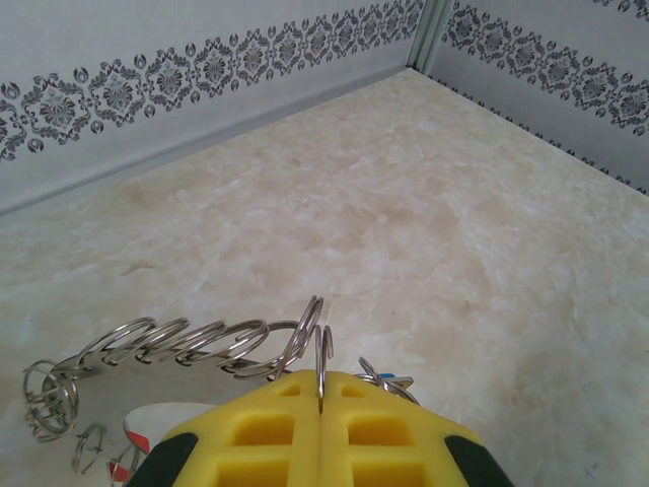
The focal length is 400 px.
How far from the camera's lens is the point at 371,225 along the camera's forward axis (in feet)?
1.439

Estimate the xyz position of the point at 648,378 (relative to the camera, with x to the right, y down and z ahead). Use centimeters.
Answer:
(30.1, 12.0, 36.0)

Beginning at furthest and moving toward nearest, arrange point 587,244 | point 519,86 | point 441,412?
point 519,86
point 587,244
point 441,412

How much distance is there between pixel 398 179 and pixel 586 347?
26.9 cm

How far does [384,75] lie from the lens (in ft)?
2.349

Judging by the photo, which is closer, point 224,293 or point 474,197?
point 224,293

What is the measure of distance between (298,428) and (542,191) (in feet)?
1.851

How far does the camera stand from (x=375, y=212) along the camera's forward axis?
454mm

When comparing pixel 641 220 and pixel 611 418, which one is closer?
pixel 611 418

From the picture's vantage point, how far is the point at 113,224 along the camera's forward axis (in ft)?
1.269

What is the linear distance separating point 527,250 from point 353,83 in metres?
0.400

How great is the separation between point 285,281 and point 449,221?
213 mm

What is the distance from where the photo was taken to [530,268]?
0.431 meters

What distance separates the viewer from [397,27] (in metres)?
0.689

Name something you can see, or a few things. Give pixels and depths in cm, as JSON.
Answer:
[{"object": "beige marbled tabletop", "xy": [426, 223], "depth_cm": 45.5}]

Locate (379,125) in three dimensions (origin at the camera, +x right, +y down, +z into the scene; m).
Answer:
(0.090, -0.177, 0.579)

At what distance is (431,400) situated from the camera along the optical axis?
0.318 m

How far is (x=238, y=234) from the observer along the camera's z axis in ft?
1.321
